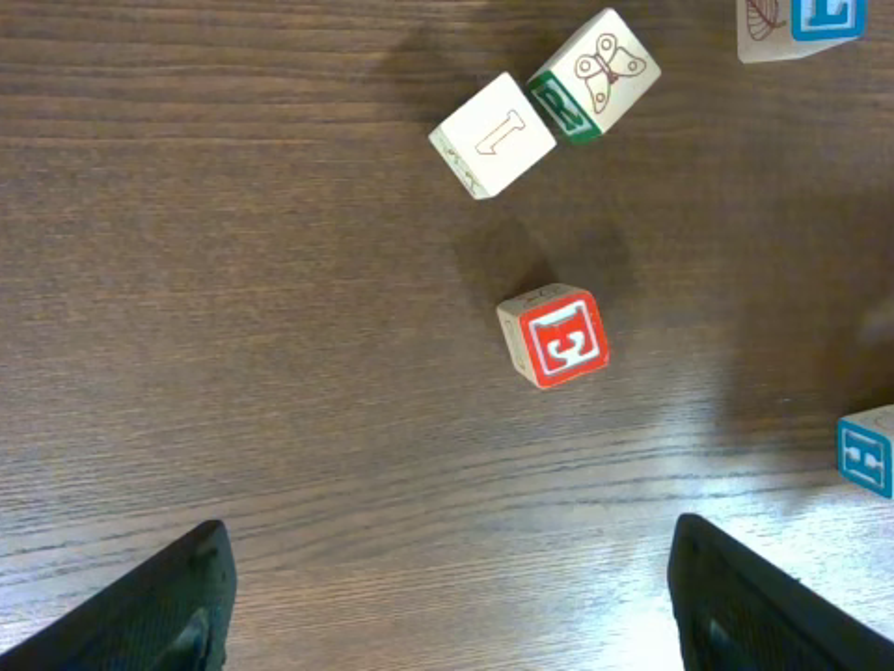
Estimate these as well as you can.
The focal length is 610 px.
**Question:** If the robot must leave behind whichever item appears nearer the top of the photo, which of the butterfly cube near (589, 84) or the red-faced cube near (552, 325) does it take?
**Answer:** the red-faced cube

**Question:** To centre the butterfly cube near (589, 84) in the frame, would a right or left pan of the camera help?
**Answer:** right

